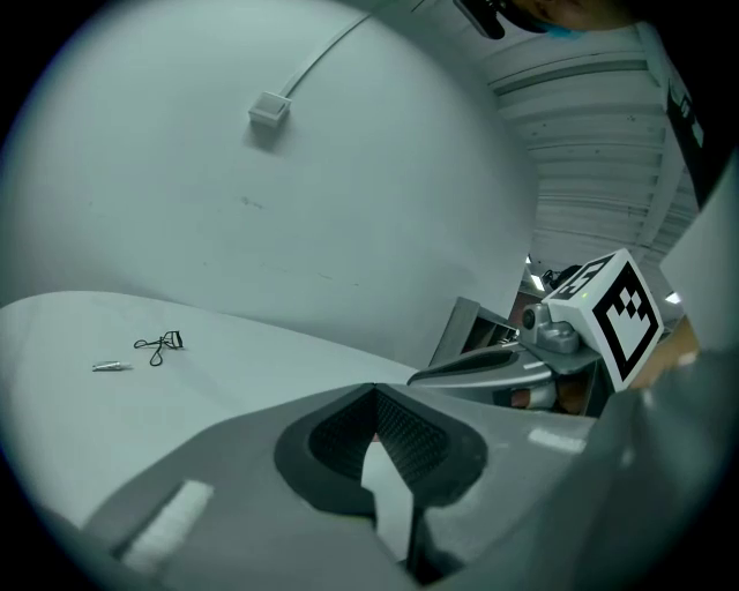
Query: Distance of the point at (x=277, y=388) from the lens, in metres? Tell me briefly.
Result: From where the picture was taken, the point at (x=277, y=388) is about 0.261 metres away.
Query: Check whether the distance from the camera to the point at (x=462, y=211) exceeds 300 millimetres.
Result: yep
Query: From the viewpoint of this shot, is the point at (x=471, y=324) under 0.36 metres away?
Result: nope
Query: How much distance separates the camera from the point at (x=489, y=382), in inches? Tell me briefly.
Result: The point at (x=489, y=382) has a depth from the camera of 3.5 inches.
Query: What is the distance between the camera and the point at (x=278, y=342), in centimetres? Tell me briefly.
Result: The depth of the point at (x=278, y=342) is 40.2 centimetres.
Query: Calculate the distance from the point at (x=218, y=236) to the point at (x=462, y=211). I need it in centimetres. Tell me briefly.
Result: Taking depth into account, the point at (x=218, y=236) and the point at (x=462, y=211) are 92.8 centimetres apart.
